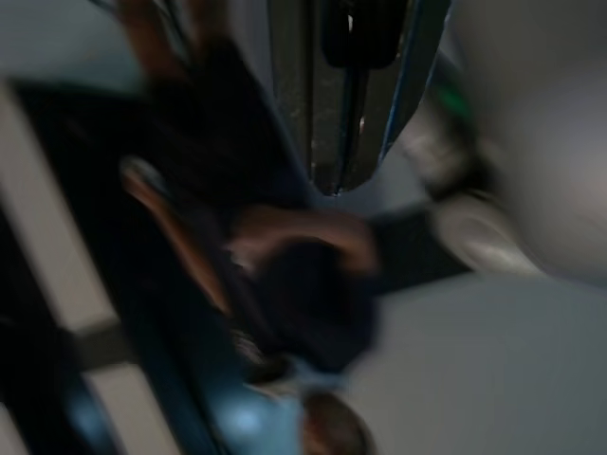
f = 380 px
Q1. ok so the surface at 284,220 and the surface at 205,219, which one is further away from the camera in this shot
A1. The surface at 205,219.

Q2. Need depth of the surface at 337,234 from the camera.
A2. 32.3 in.

Q3. For this image, determine the depth of the surface at 395,126.
A3. 3.0 in.

Q4. Looking at this photo, what's the depth of the surface at 362,434?
A4. 33.9 in.

Q5. Tell me: the surface at 303,427 or the surface at 289,81, which is nearer the camera?
A5. The surface at 289,81.

